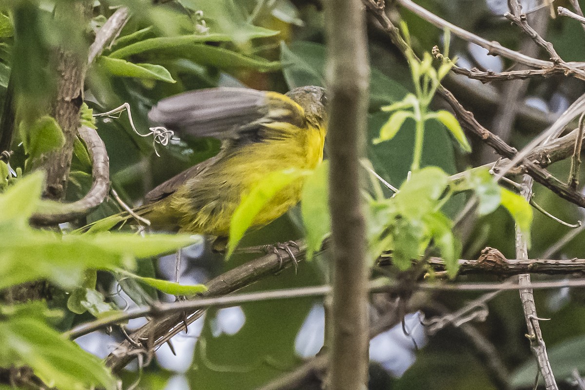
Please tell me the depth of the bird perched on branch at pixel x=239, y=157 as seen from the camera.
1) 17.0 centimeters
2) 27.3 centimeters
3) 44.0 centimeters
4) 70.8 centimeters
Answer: 3
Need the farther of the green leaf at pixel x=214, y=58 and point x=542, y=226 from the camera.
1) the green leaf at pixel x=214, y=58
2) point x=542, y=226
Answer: 2
